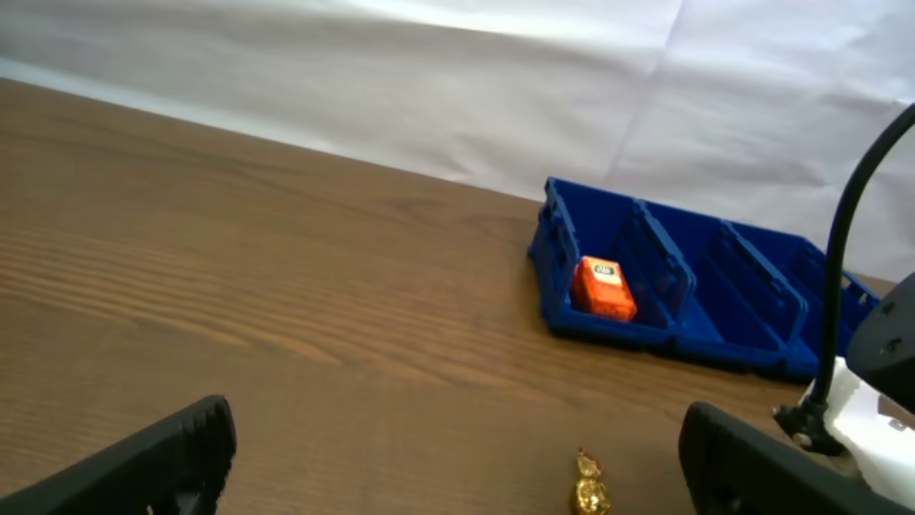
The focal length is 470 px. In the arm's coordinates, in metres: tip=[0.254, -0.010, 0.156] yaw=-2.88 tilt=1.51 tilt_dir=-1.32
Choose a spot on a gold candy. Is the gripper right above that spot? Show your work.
Gold candy: pixel (589, 492)
Going straight down, the gripper lands: below the image
Offset right in the image ≈ 0.118 m
Offset up in the image ≈ 0.105 m
Image right, in the arm's axes = (cos(yaw), sin(yaw)) = (cos(-2.88), sin(-2.88)) = (-0.966, -0.259)
Image up, in the arm's axes = (-sin(yaw), cos(yaw)) = (0.259, -0.966)
Move = offset right * image right + offset up * image up = 0.118 * (-0.966, -0.259) + 0.105 * (0.259, -0.966) = (-0.087, -0.132) m
New position = tip + move = (0.254, -0.010) + (-0.087, -0.132) = (0.167, -0.142) m
Length of the move = sqrt((-0.087)^2 + (-0.132)^2) = 0.158 m
Lined up (within 0.02 m)? 0.158 >= 0.02, so no
